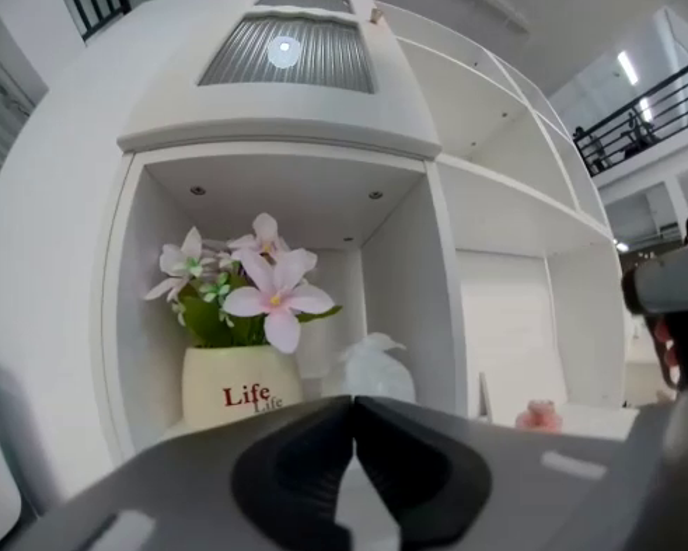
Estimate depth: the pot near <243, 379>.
Around 6.2 inches.
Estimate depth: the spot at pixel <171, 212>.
Around 7.0 inches.
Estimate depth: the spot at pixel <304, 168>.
Around 7.0 inches.
